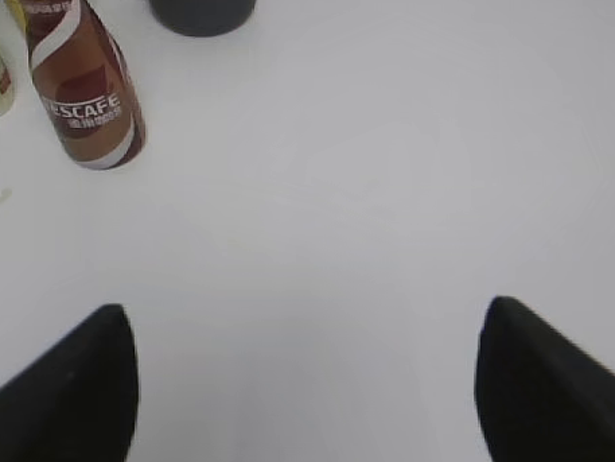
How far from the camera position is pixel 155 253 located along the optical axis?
0.408m

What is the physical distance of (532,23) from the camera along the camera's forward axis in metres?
0.523

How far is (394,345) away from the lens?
370mm

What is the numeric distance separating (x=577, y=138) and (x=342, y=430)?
261 millimetres

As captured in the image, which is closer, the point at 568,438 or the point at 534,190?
the point at 568,438

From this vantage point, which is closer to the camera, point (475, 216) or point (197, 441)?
point (197, 441)

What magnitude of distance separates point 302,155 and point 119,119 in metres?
0.121

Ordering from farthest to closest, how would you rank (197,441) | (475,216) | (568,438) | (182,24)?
(182,24) → (475,216) → (197,441) → (568,438)

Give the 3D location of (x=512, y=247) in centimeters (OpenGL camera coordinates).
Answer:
(12.6, -1.0, -40.5)

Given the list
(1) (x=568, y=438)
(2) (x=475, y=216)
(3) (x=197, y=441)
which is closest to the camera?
(1) (x=568, y=438)

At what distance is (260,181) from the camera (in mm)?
438

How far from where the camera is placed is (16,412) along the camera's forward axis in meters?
0.085

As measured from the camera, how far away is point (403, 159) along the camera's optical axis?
1.464ft

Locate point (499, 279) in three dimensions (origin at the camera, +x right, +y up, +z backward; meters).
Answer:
(0.114, -0.029, -0.393)

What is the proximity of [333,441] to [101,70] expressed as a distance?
249 mm

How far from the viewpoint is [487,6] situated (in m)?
0.535

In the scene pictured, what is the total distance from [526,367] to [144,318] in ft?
1.022

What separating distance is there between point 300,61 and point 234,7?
0.219 ft

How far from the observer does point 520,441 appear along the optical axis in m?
0.102

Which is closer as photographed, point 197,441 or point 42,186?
point 197,441

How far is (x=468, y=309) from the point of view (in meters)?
0.382

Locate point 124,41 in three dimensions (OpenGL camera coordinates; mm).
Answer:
(-144, 150, -522)

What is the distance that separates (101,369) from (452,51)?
0.456 meters
